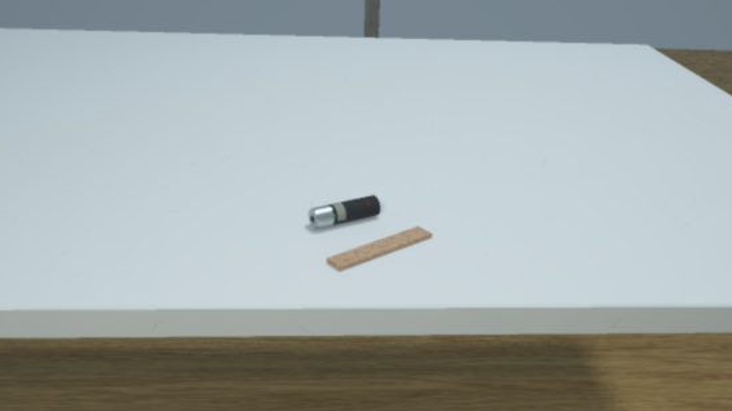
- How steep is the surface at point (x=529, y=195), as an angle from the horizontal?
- 0 deg.
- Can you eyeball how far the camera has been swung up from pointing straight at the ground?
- 65 deg.
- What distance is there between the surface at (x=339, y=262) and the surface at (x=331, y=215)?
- 7.4 cm.
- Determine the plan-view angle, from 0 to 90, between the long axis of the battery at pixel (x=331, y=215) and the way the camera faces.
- 59 deg.
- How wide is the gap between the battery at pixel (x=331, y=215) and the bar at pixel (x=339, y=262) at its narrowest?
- 4.1 cm.
